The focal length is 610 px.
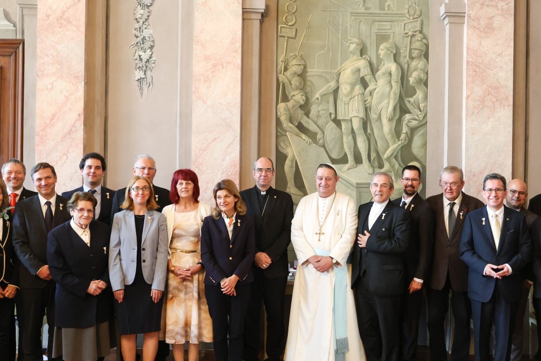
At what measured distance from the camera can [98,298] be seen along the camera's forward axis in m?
4.36

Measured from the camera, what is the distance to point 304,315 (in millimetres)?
4729

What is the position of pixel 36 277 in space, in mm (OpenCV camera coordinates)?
(-1657, 694, 4458)

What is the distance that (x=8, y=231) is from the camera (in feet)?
14.8

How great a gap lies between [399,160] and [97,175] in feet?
9.72

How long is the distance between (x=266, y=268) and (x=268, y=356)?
0.74 m

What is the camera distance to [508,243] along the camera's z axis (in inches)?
169

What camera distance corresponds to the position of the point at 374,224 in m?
4.61

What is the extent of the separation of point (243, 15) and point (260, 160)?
6.15 ft

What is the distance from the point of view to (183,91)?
6.14 metres

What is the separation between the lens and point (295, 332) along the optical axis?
4.75 m

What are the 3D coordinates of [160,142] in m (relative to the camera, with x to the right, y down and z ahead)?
(-1.08, -0.37, 6.16)

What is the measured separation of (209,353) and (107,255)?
1.71m

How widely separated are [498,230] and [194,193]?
2282 millimetres

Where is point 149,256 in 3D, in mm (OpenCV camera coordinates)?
(-847, 533, 4334)

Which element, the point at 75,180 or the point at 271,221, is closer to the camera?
the point at 271,221

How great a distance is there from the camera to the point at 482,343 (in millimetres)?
4346

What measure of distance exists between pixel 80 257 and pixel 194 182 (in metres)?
0.95

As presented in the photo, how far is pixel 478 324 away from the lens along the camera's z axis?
4386 millimetres

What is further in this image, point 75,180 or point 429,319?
point 75,180

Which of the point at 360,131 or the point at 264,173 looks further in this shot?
the point at 360,131
